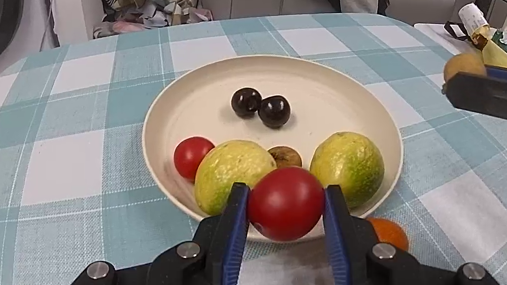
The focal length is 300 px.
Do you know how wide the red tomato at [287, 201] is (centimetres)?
About 3.0 centimetres.

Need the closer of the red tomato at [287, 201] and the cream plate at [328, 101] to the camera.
The red tomato is the nearer one.

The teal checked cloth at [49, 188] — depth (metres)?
Around 0.175 metres.

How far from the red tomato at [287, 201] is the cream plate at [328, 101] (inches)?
I'd say 7.3 inches.

